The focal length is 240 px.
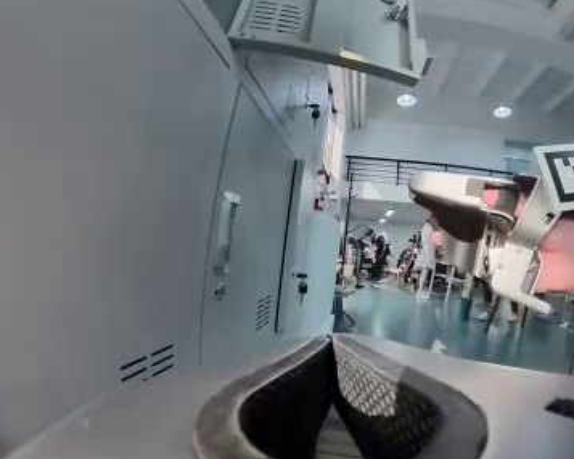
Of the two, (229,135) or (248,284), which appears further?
(248,284)

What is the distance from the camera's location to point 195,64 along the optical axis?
21.2 cm

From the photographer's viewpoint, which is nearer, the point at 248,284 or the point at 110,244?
the point at 110,244

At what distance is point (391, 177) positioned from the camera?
5.61 metres

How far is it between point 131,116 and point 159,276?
0.449ft

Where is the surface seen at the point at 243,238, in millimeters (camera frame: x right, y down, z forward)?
(-66, 13, 370)

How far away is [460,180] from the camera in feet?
0.63

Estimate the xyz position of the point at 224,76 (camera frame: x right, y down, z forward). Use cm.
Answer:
(-7.9, -18.2, 26.1)

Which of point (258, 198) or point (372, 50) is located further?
point (258, 198)

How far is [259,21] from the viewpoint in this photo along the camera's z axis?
0.879 feet

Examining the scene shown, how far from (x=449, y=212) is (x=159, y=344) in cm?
32.1

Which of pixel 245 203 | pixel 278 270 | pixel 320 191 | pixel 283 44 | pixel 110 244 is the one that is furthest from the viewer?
pixel 320 191

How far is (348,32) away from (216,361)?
48.9 centimetres

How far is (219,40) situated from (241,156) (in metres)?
0.15

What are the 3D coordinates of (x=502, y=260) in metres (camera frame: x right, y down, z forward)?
(0.191, 0.031, 0.167)

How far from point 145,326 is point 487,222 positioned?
1.103 ft

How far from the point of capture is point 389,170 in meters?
5.64

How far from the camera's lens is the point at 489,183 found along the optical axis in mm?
176

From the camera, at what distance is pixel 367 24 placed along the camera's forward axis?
0.28 m

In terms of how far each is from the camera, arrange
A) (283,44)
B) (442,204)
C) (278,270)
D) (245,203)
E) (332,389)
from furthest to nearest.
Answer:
(278,270) > (245,203) > (283,44) > (442,204) > (332,389)

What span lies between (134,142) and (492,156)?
7.02 m

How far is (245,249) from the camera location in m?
0.38

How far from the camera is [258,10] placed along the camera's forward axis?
0.27 metres
